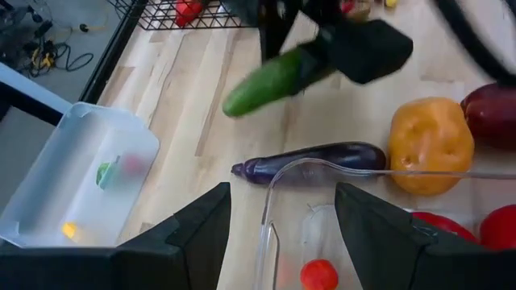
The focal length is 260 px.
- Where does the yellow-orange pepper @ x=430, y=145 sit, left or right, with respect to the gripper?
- right
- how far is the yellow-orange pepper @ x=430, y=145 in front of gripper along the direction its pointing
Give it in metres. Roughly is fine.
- 0.11 metres
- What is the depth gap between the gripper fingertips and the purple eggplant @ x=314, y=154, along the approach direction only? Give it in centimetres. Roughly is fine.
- 15 centimetres
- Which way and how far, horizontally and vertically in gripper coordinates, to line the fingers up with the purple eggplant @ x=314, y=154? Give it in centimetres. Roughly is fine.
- right by 4 centimetres; down by 4 centimetres
